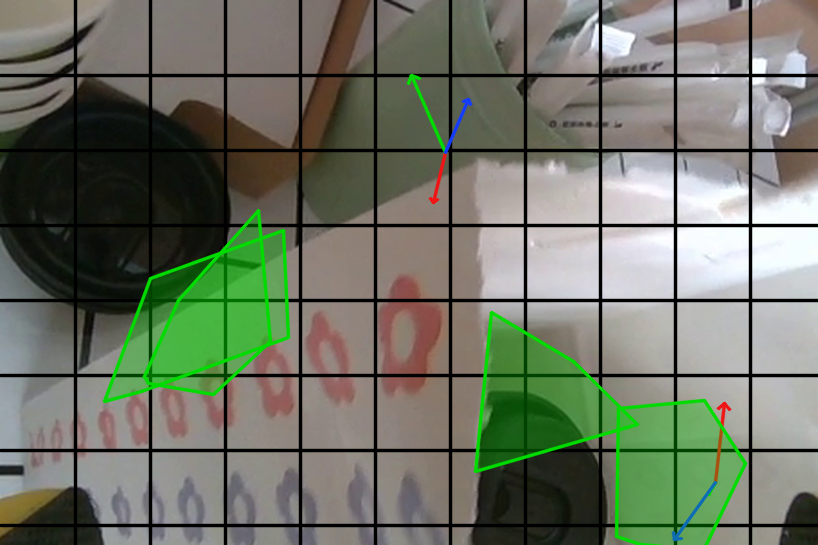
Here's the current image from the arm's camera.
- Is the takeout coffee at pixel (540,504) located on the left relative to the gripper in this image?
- no
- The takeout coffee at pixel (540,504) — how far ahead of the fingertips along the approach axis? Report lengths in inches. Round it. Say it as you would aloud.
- five inches
